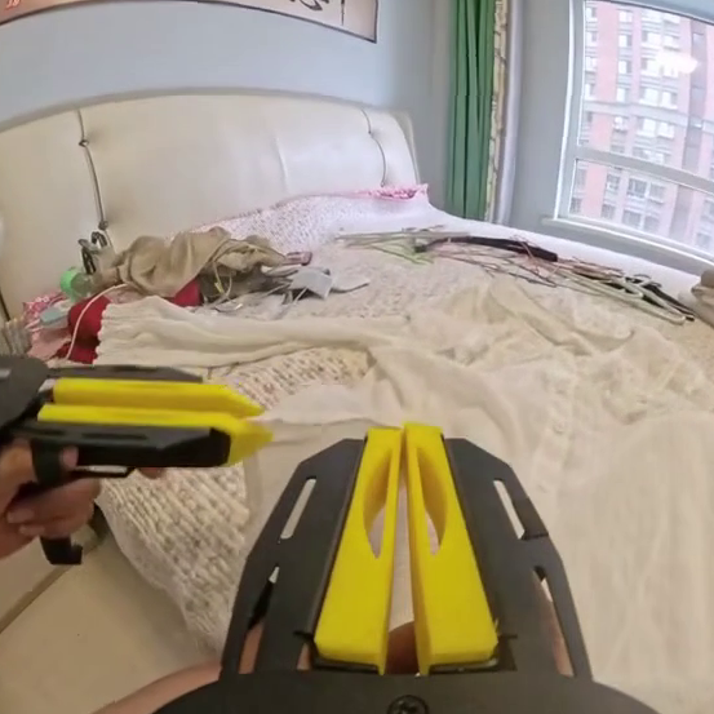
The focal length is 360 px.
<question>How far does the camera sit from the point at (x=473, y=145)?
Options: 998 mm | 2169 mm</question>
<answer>2169 mm</answer>
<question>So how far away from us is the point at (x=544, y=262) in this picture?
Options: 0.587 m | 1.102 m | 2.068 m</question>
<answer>1.102 m</answer>
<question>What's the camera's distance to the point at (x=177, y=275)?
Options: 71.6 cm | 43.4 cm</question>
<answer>71.6 cm</answer>
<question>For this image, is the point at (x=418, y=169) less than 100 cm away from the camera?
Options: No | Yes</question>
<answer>No</answer>
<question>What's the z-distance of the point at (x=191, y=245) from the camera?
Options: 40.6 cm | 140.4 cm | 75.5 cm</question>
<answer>75.5 cm</answer>
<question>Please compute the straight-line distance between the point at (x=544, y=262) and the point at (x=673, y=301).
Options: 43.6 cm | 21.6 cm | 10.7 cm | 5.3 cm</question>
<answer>43.6 cm</answer>
